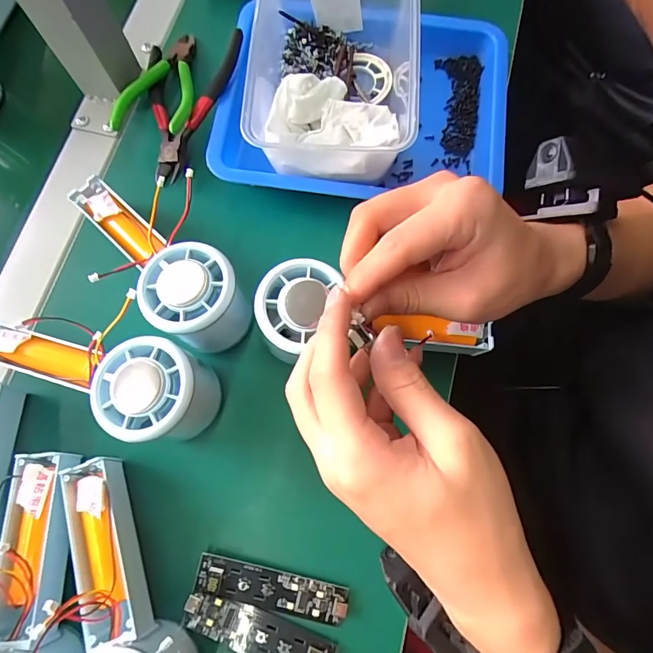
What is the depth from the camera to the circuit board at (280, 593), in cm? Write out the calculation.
Edges: (197, 571), (348, 608)
Real span across the view ≈ 9.4 cm
Span in the image = √((348 − 197)² + (608 − 571)²) = 155 px
Focal length ≈ 410 px
Depth = focal length × real span / span in the image = 410 × 9.4 / 155 = 24.9 cm
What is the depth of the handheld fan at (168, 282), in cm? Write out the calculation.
Edges: (68, 197), (251, 308)
Real span across the view ≈ 14.3 cm
Span in the image = √((251 − 68)² + (308 − 197)²) = 214 px
Depth = focal length × real span / span in the image = 410 × 14.3 / 214 = 27.4 cm
